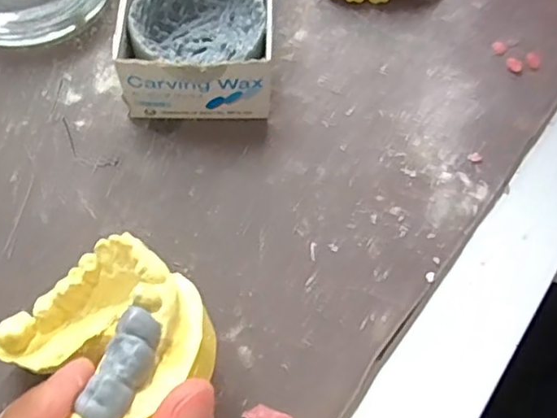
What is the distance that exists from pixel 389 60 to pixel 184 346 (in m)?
0.15

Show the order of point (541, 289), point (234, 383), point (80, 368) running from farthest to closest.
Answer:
point (541, 289), point (234, 383), point (80, 368)

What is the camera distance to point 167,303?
0.488ft

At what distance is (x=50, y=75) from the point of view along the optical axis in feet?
0.76

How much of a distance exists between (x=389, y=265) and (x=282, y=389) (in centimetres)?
5.4

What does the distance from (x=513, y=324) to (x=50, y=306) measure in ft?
0.48

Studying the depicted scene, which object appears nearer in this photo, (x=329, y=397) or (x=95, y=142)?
(x=329, y=397)

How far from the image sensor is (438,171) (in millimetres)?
221

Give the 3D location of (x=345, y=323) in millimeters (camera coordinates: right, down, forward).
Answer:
(22, 36, 196)

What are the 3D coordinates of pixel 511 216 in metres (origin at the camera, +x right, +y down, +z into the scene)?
(0.084, 0.002, 0.218)

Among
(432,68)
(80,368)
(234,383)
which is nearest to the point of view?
(80,368)

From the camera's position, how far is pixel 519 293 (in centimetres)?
20.8

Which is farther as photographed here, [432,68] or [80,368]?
[432,68]

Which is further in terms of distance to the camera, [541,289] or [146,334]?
[541,289]

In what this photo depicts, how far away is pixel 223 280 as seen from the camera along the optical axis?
0.20 m

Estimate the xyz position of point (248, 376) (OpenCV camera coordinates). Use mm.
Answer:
(-9, 51, 187)

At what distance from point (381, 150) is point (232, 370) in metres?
0.10

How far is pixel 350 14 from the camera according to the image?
9.89 inches

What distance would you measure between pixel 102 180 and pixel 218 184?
4.2cm

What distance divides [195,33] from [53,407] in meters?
0.15

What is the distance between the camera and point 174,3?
9.03 inches

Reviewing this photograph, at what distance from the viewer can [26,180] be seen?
211mm

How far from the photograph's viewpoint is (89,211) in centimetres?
20.7
